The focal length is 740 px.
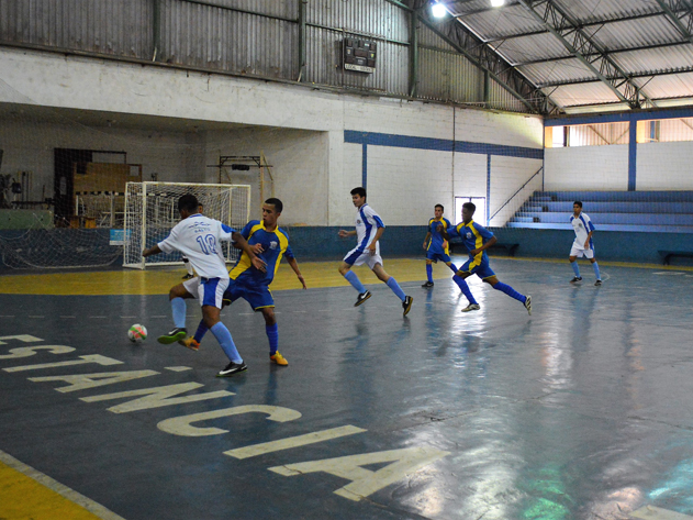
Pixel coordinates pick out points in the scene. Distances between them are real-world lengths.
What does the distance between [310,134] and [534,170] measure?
13.8 m

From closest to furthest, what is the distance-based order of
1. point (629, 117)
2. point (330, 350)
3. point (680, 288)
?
1. point (330, 350)
2. point (680, 288)
3. point (629, 117)

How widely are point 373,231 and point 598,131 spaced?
86.9 feet

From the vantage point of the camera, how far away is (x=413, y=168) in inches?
1277

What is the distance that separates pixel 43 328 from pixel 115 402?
484cm

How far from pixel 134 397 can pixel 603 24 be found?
93.0ft

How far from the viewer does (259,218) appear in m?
31.2

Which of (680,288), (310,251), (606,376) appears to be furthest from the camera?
(310,251)

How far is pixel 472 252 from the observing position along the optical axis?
13489 millimetres

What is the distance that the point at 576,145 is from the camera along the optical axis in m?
37.2

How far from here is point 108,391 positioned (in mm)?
7240

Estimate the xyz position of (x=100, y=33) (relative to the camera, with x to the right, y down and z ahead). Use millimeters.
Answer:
(-8001, -7363, 24114)

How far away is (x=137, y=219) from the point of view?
2454 cm

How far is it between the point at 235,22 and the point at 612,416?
2395 centimetres

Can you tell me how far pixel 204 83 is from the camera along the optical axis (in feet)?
84.4

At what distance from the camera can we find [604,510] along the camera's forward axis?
171 inches

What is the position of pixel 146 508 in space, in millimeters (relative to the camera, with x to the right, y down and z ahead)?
(-1175, 1460, 4353)

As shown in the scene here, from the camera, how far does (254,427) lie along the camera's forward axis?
6.05 m

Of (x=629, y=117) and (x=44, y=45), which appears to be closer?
(x=44, y=45)

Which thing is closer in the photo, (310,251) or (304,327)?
(304,327)

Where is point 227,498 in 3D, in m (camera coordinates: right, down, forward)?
(-0.72, 1.45, 4.50)

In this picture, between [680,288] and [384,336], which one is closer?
[384,336]

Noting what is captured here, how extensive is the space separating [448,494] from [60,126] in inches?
1038
